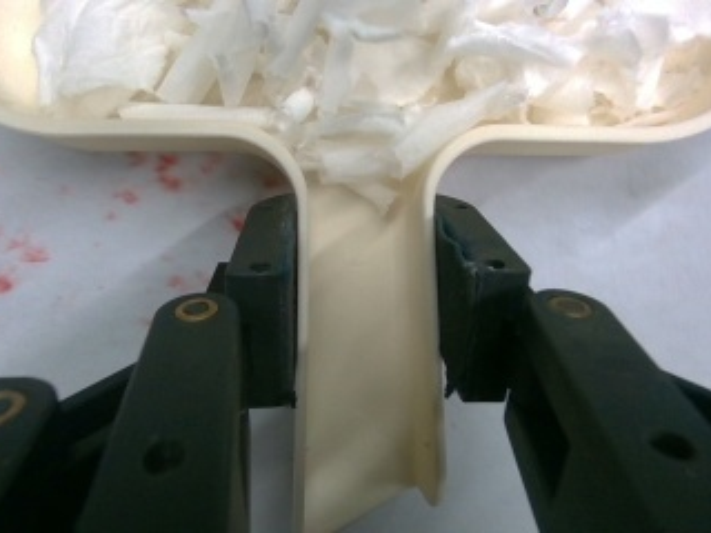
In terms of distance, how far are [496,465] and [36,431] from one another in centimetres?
9.9

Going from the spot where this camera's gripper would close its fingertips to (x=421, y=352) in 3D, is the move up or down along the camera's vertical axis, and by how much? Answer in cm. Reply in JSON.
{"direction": "down", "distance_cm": 2.0}

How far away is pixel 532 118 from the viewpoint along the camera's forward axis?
0.292ft

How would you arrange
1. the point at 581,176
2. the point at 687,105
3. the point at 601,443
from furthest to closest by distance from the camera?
the point at 581,176
the point at 687,105
the point at 601,443

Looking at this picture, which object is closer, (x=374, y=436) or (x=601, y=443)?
(x=601, y=443)

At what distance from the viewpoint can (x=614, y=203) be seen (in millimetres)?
120

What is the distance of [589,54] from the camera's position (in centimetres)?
8.5

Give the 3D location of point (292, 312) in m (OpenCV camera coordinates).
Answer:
(-0.009, 0.007, 0.069)

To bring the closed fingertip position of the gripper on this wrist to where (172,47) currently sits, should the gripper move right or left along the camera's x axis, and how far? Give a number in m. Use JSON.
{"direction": "left", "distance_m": 0.031}

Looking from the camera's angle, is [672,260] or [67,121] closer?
[67,121]

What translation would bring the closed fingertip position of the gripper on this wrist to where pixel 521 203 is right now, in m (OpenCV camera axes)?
(0.040, -0.011, 0.009)

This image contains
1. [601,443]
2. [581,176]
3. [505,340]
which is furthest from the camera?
[581,176]

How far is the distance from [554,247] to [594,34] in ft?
0.16

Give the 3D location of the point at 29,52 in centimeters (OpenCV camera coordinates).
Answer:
(-6.0, -3.9, 8.5)

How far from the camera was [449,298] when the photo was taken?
2.90 inches

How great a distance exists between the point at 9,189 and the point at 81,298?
0.03 metres

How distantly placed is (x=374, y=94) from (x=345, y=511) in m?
0.08

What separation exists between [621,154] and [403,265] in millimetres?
70

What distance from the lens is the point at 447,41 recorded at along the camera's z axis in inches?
3.16

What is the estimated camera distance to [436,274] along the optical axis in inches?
3.13

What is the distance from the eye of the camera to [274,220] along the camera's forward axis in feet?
0.25

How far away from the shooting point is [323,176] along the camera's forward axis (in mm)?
84

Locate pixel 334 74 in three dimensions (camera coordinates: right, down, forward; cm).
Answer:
(-0.4, -3.1, 7.8)

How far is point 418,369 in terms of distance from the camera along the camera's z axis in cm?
8.9

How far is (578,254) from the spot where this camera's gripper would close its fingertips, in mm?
55

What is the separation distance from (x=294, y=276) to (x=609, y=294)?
0.08 meters
